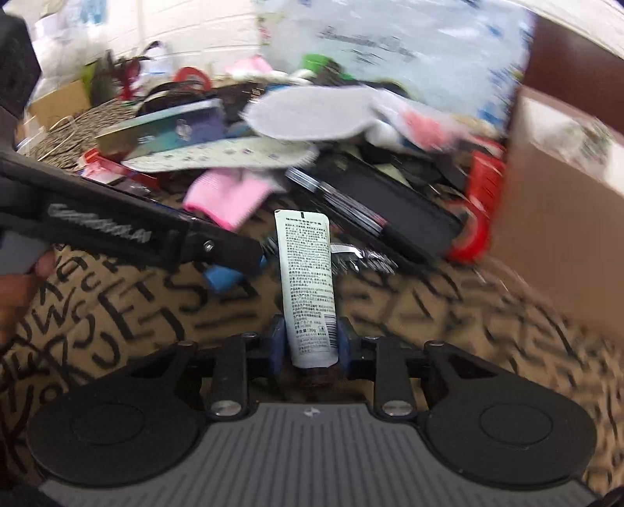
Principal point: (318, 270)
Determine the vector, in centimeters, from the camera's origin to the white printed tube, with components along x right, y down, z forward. -0.6, -1.3, 15.0
